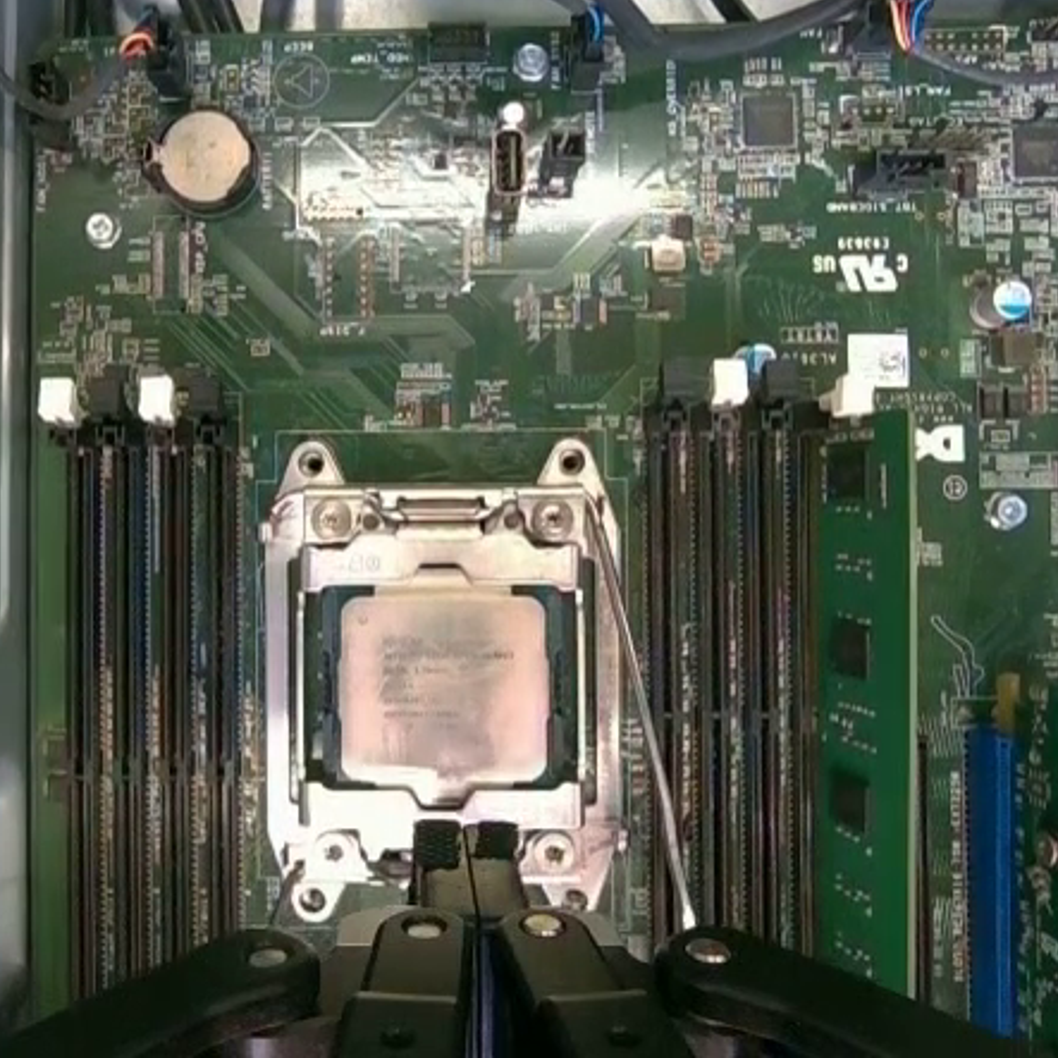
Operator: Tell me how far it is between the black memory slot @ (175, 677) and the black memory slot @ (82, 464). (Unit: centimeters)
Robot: 5 centimetres.
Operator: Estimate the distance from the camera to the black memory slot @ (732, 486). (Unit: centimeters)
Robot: 20 centimetres.
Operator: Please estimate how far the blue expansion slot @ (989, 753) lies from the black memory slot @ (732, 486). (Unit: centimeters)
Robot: 7 centimetres.
